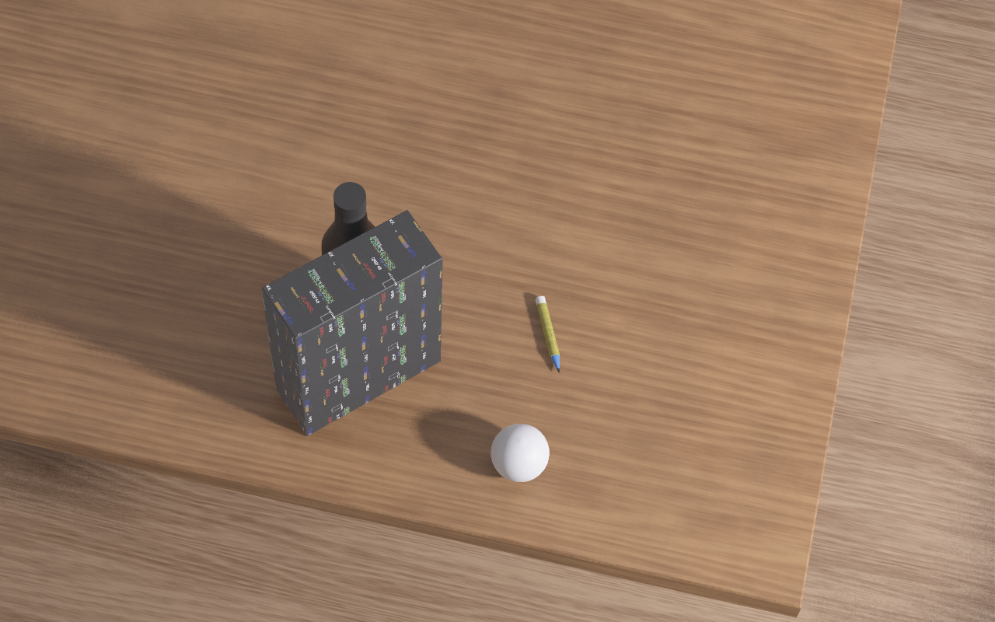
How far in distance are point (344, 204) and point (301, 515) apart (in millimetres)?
883

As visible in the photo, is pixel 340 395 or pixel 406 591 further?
pixel 406 591

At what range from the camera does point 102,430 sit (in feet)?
6.696

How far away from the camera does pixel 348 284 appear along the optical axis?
74.03 inches

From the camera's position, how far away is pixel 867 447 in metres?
2.770

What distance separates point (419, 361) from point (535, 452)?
0.518 feet

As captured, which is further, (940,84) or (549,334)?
(940,84)

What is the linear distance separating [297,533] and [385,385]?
2.241 ft

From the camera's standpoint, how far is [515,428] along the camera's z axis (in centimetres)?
200.0

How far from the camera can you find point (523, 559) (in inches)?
105.53

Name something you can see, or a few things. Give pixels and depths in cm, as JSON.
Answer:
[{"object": "ball", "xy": [520, 452], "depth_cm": 198.5}]

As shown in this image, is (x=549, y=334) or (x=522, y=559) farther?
(x=522, y=559)

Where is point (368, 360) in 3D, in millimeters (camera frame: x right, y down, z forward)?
(-123, 47, 1984)

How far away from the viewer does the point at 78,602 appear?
2634mm

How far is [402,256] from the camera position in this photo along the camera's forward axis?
1.896 m

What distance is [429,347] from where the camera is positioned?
80.45 inches

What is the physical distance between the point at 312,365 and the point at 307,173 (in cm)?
33.0

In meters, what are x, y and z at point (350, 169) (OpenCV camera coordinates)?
(-0.155, -0.149, 2.188)
